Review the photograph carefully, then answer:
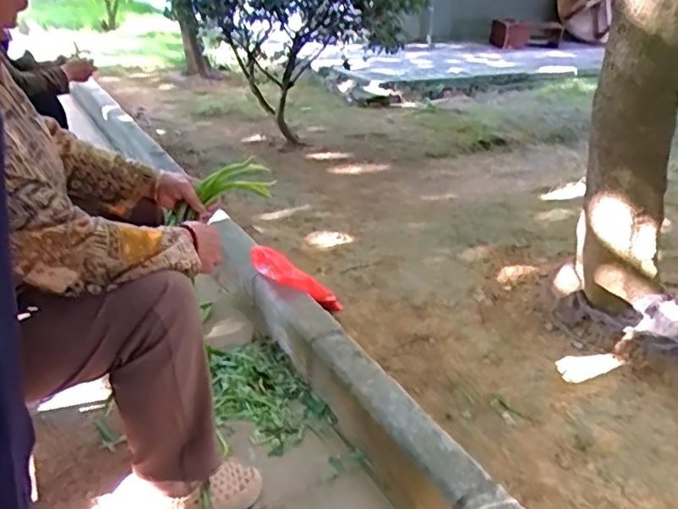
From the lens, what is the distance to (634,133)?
136.7 centimetres

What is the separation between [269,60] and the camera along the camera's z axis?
2.629m

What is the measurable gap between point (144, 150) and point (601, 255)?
1764 mm

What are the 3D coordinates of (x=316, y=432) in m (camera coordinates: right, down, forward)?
(-0.047, 0.374, 1.274)

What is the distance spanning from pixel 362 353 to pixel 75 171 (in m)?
0.674

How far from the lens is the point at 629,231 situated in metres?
1.482

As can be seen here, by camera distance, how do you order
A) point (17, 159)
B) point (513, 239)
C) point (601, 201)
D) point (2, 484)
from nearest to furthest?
point (2, 484), point (17, 159), point (601, 201), point (513, 239)

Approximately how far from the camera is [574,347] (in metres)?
1.473

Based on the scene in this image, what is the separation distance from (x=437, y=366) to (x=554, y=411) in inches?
10.53

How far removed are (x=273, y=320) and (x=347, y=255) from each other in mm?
459

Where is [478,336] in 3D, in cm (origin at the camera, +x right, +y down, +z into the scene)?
(33.9, 20.1, 147.9)

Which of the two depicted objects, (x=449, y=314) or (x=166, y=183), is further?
(x=449, y=314)

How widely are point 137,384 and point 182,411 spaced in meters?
0.085

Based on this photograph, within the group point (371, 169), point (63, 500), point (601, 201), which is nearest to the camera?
point (63, 500)

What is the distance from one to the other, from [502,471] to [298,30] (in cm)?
203.2

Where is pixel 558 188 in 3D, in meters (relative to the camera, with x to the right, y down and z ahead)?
(0.890, -0.269, 2.462)

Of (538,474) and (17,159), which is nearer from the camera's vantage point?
(17,159)

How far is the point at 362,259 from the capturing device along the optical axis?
1.856m

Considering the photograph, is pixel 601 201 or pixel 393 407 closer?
pixel 393 407

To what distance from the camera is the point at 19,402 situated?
68.5cm

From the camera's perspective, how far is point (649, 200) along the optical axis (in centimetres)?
146.3

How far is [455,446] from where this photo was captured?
1058 millimetres

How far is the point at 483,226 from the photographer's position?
210.7cm
